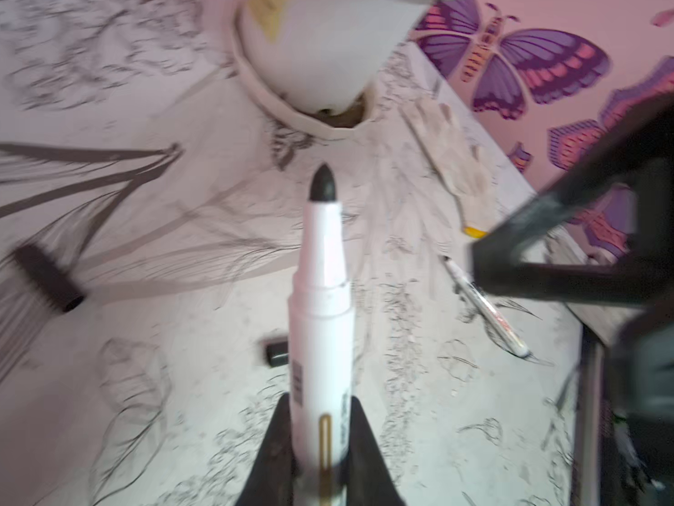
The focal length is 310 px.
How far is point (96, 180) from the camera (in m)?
0.186
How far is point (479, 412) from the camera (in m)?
0.264
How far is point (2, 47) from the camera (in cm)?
19.0
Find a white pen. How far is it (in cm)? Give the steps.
Pixel: (494, 314)
Opposite edges: (443, 256), (525, 356)
Size in pixels = sqrt((525 - 443)^2 + (356 - 256)^2) = 129 px
True size: about 12.5 cm
Distance = focal length * true size / size in pixels = 310 * 12.5 / 129 = 30.0 cm
